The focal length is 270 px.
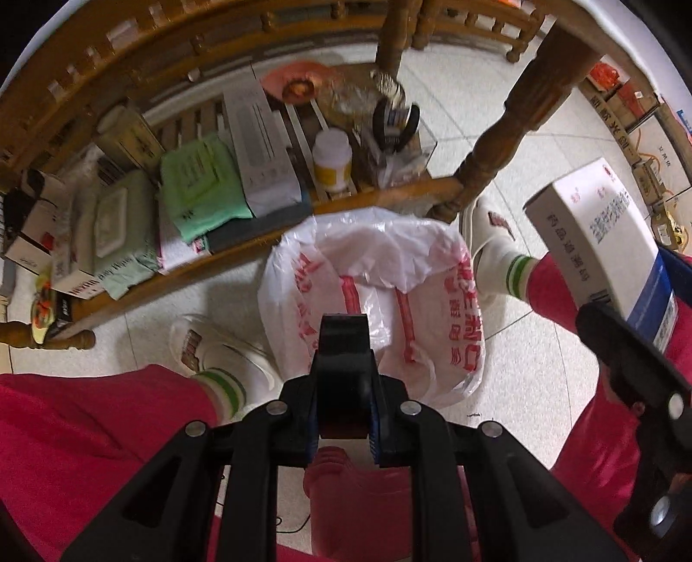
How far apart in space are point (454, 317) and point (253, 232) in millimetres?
284

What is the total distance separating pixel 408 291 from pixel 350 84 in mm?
392

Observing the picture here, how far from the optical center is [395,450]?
6.4 centimetres

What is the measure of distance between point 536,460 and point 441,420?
3.4cm

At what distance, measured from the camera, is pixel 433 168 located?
0.570 metres

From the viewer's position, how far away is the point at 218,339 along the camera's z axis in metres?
0.419

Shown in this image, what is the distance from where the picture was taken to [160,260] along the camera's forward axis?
0.995 feet

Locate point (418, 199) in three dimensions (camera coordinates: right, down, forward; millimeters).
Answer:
(109, -136, 367)

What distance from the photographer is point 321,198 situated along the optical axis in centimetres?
34.9

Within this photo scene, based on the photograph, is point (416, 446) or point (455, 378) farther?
point (455, 378)

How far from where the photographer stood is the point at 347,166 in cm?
30.7

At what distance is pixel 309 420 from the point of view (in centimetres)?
7.6

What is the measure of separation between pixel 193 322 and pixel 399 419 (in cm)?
46.4

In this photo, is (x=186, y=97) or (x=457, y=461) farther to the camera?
(x=186, y=97)

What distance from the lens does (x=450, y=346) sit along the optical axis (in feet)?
1.112

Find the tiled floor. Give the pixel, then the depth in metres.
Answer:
(533, 372), 0.498 metres

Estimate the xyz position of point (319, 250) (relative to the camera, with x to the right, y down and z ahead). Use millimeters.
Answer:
(-30, -49, 323)

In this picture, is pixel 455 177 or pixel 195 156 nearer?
pixel 195 156
